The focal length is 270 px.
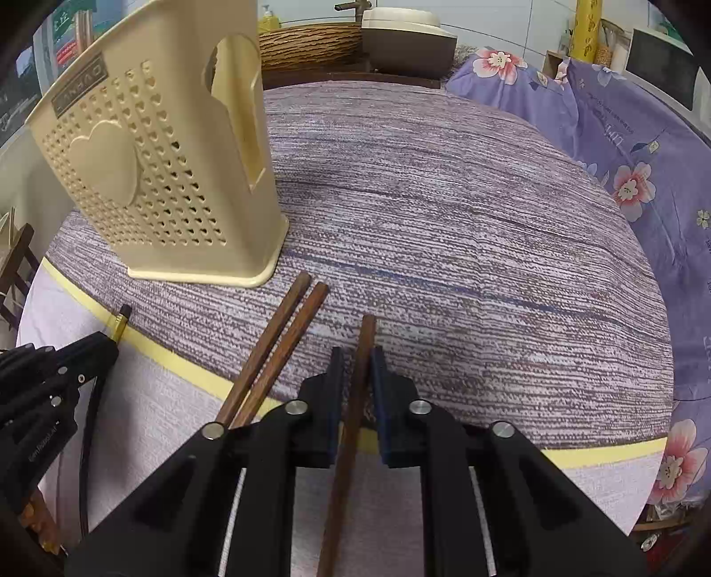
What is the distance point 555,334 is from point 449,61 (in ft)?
2.22

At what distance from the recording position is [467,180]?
21.4 cm

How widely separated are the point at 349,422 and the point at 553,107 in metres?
0.81

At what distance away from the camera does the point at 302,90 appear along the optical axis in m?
0.40

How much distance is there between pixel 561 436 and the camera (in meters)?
0.09

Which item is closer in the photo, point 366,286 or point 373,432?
point 373,432

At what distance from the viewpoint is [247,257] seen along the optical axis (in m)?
0.14

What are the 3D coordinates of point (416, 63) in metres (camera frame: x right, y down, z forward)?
(0.139, -0.520, 0.467)

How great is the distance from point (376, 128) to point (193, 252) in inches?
9.67

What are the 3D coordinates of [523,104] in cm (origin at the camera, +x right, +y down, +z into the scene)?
(39.6, -43.0, 44.9)

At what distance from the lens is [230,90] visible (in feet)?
0.27

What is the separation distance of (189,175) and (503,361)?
0.561 feet

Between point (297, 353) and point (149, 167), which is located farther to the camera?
point (297, 353)

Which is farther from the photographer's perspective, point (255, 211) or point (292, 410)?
point (255, 211)

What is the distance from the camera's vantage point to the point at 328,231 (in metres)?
0.18

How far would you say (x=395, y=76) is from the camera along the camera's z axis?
506 millimetres

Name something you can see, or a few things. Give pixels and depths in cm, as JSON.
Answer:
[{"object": "single brown chopstick", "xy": [362, 350], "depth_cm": 12.9}]

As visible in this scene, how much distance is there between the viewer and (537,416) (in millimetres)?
104
